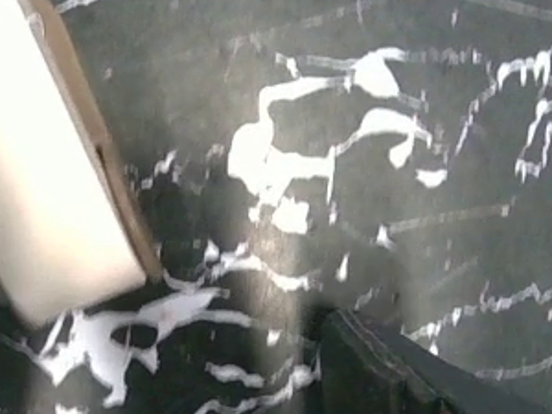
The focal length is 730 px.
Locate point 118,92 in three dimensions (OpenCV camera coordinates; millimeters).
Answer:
(-33, -24, 148)

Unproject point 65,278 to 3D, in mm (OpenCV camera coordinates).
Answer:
(-36, 12, 121)

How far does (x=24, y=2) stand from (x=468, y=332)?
4.40 inches

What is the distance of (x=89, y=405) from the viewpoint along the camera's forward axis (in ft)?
0.488

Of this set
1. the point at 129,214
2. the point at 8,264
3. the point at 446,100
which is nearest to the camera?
the point at 8,264

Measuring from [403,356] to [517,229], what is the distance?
5.9 centimetres

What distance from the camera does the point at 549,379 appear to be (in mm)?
163

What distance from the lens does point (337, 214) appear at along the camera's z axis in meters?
0.155

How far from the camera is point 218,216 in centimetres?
15.2

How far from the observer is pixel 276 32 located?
15.3 cm

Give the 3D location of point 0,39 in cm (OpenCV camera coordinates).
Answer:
(-3.9, -2.4, 9.8)

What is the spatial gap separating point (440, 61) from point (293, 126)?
3.4cm

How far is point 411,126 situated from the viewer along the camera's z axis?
15.7cm

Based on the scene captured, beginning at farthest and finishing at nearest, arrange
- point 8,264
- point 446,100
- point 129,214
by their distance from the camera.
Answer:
point 446,100 > point 129,214 > point 8,264

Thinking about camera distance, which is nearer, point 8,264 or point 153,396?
point 8,264

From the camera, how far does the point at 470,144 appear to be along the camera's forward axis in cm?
15.9

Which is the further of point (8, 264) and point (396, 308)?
point (396, 308)

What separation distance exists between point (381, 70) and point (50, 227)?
78mm

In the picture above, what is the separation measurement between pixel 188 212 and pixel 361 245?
0.037m

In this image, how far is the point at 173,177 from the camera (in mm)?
150

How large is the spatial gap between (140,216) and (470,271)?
2.79 inches

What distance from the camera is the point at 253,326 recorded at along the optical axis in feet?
0.503

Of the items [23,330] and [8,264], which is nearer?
[8,264]
